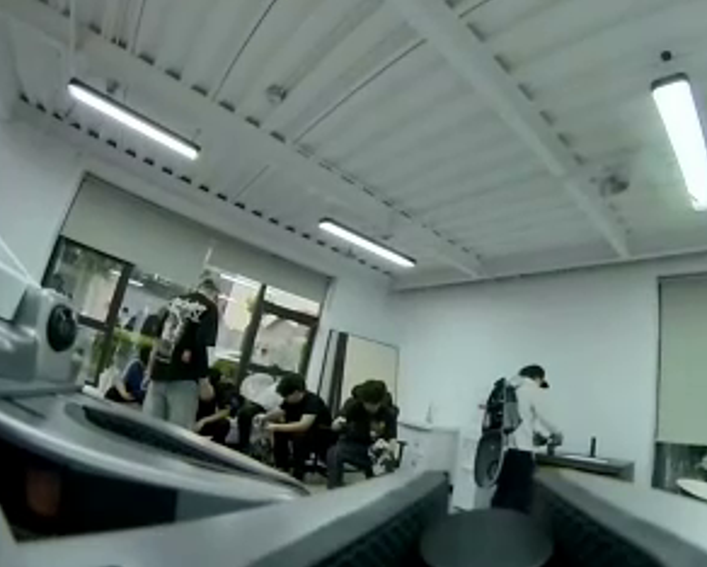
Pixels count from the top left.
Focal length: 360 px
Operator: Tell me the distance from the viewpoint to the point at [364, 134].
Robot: 9.1 feet.
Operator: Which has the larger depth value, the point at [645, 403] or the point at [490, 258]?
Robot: The point at [490, 258].
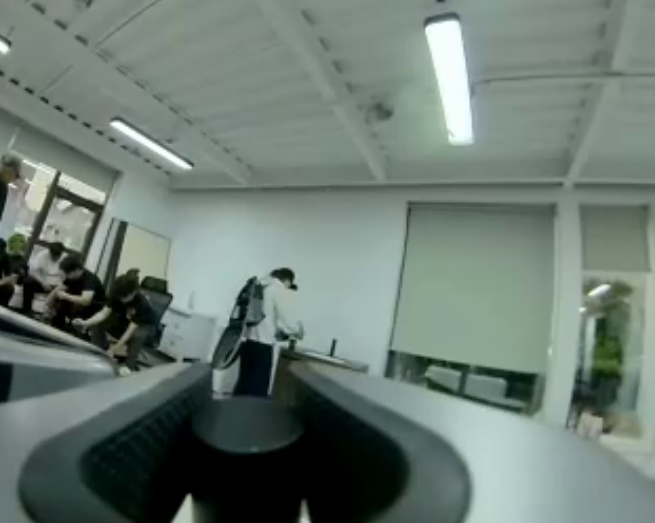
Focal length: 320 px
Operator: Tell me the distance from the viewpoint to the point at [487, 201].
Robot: 10.8 feet.
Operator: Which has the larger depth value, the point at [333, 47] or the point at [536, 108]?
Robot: The point at [536, 108].
